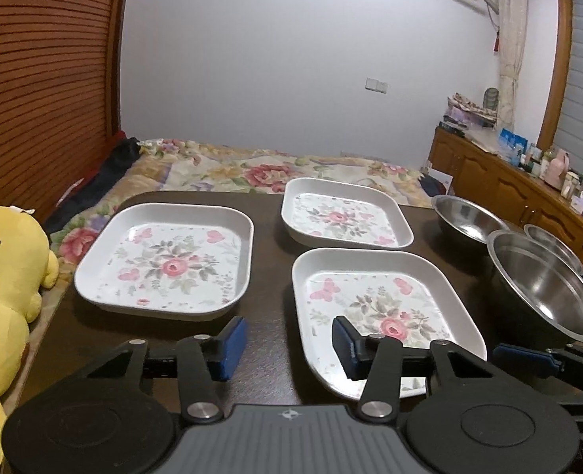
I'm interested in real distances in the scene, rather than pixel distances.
1. So how far is pixel <429, 90> from pixel <211, 48>?
~62.8 in
2. Say the depth of pixel <95, 112>.
~33.7 in
3. Give the depth of pixel <211, 48> relative to the camera.
~63.9 in
4. Determine whether pixel <301, 242> is positioned at a distance of less than 6 in from the camera. Write 1 for yes and 0 for no.
0
5. Pixel <519, 193> is how far from pixel <496, 276>?
~57.9 in
6. camera to pixel <496, 276> distance pls
~8.7 in
